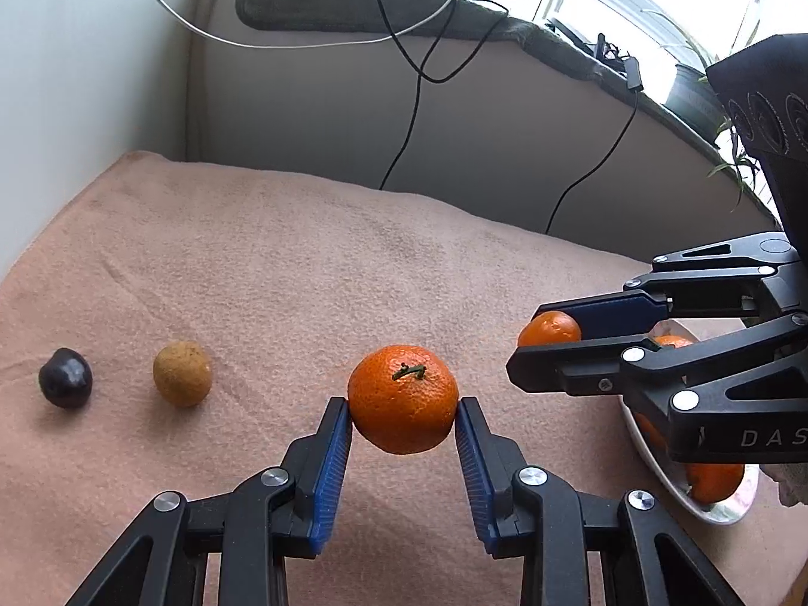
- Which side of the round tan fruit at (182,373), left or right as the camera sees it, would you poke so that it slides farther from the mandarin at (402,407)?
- right
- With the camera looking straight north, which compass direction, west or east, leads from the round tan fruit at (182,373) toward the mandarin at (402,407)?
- east
